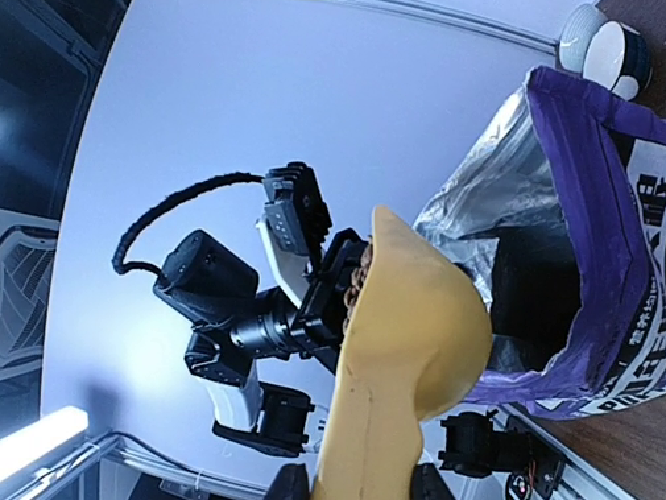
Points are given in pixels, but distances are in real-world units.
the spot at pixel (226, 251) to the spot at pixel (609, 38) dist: 52.1 cm
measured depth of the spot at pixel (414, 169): 81.2 cm
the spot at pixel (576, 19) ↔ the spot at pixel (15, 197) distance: 267.5 cm
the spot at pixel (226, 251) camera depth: 33.5 cm
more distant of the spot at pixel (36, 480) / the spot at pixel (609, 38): The spot at pixel (36, 480)
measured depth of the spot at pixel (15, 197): 209.6 cm
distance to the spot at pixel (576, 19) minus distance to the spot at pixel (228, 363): 13.4 cm
